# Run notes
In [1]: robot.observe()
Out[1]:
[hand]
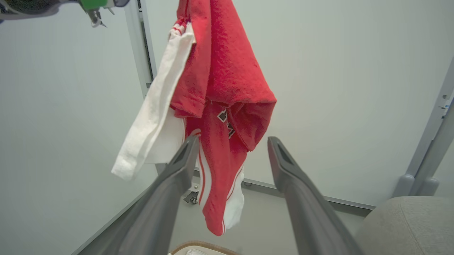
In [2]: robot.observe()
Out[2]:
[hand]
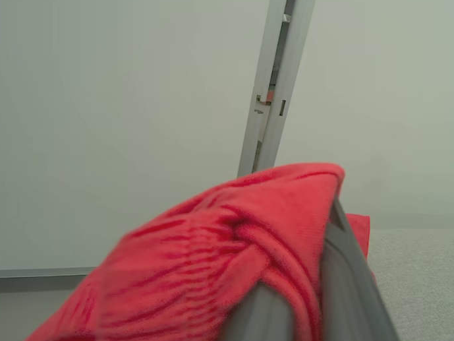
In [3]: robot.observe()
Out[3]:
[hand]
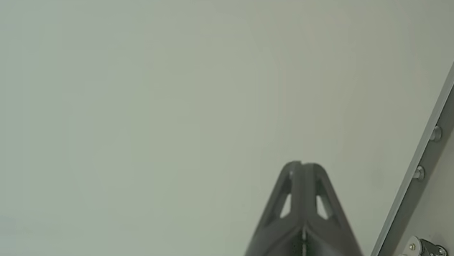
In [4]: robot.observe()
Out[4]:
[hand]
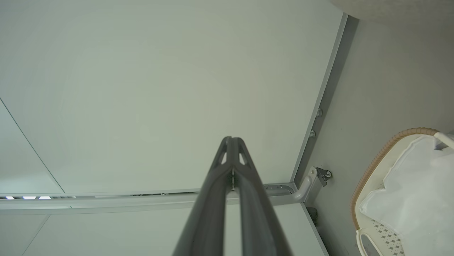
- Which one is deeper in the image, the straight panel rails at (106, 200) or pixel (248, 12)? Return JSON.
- {"value": "straight panel rails at (106, 200)"}
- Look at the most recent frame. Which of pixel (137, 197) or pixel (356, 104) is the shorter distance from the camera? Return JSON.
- {"value": "pixel (356, 104)"}
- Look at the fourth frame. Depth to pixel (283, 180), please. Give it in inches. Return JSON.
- {"value_in": 36.9}
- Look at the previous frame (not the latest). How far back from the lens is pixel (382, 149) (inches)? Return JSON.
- {"value_in": 28.2}
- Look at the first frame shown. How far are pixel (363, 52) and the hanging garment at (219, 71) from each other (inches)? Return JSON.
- {"value_in": 21.6}
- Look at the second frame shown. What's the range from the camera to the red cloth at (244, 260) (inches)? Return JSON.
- {"value_in": 2.8}
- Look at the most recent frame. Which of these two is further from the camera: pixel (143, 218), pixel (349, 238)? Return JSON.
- {"value": "pixel (143, 218)"}
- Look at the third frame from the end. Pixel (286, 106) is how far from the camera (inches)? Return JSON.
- {"value_in": 26.9}
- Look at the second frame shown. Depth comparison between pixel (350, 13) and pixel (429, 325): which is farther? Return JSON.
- {"value": "pixel (350, 13)"}
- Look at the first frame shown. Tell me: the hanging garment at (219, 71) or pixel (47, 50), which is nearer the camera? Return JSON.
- {"value": "hanging garment at (219, 71)"}
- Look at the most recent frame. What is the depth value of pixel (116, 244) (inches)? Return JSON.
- {"value_in": 24.8}
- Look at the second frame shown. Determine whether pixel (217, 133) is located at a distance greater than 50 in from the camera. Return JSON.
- {"value": false}
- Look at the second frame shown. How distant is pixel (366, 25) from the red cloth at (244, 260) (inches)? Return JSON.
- {"value_in": 27.6}
